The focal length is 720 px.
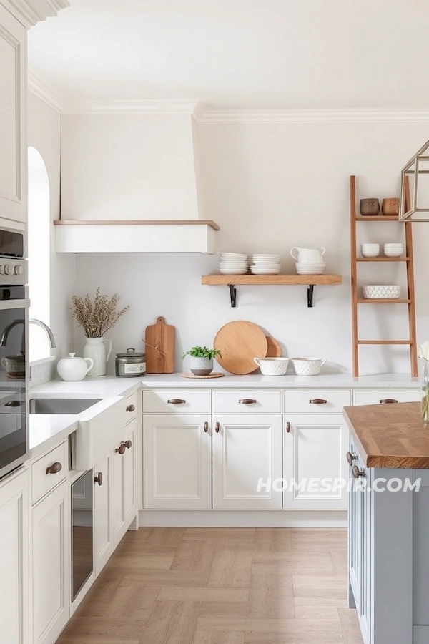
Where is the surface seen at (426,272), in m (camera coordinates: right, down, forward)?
(1.39, -0.33, 4.73)

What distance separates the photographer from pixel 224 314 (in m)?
4.82

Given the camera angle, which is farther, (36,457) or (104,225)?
(104,225)

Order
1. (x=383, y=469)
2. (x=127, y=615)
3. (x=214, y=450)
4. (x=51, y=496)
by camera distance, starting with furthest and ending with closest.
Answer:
(x=214, y=450) > (x=127, y=615) > (x=51, y=496) > (x=383, y=469)

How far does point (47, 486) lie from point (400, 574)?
4.14 ft

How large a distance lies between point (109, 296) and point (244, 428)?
1.30 m

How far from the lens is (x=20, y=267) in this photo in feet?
7.60

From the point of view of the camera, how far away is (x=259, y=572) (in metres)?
3.68

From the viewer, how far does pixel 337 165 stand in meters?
4.72

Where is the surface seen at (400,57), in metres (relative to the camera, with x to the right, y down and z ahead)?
(0.94, -1.33, 3.62)

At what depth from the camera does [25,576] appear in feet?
7.75

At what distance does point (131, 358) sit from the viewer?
4539 mm

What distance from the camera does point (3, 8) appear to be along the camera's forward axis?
219 cm

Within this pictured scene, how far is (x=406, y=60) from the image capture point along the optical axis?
3670 mm

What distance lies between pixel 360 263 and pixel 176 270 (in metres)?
1.22

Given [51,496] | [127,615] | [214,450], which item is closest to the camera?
[51,496]

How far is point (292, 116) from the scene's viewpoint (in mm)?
4684

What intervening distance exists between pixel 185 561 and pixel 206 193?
7.62 ft

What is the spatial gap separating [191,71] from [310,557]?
8.86 ft

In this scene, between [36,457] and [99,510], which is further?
[99,510]

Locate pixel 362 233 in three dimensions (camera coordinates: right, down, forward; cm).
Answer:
(98, -58, 474)

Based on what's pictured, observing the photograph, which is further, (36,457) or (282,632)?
(282,632)

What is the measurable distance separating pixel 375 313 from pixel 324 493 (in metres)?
1.24
